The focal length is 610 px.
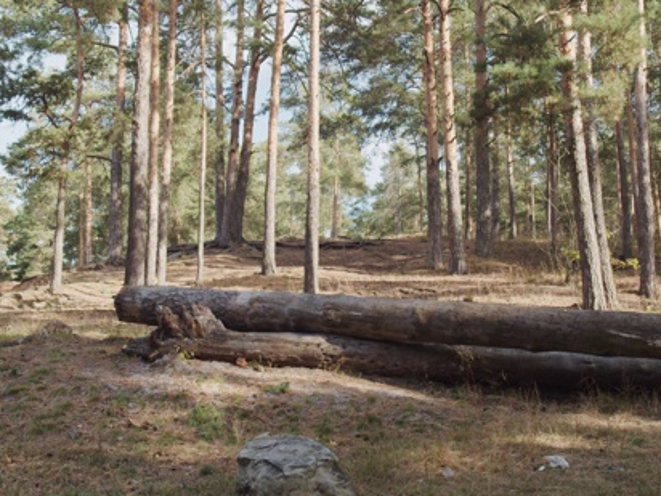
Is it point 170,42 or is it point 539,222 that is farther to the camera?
point 539,222

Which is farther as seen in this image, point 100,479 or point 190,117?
point 190,117

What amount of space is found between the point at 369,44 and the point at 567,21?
8.81 m

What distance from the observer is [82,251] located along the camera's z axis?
105 ft

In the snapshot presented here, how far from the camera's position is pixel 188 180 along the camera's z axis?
35934mm

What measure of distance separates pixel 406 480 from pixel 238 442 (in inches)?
77.6

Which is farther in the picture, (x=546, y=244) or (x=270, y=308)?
(x=546, y=244)

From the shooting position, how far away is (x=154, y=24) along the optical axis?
50.3 ft

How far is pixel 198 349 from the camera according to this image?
28.7ft

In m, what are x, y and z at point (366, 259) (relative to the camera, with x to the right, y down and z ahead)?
(1.49, 0.46, 25.41)

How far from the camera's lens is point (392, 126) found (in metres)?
28.0

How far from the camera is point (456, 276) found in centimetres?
1900

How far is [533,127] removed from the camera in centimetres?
1465

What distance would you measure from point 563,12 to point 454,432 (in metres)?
9.47

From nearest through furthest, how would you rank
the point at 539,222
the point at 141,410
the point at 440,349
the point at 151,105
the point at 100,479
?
1. the point at 100,479
2. the point at 141,410
3. the point at 440,349
4. the point at 151,105
5. the point at 539,222

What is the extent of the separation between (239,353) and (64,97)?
12.9 meters

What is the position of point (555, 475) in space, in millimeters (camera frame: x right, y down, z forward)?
(2053, 2075, 5631)

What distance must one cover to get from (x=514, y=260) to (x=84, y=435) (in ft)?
60.2

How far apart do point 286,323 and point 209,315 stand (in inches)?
45.4

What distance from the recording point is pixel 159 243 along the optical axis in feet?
68.0

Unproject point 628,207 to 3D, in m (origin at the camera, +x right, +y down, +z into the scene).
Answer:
(11.27, -1.52, 23.24)

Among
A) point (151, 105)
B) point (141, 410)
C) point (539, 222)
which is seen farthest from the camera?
point (539, 222)

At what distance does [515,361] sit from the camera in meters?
8.32
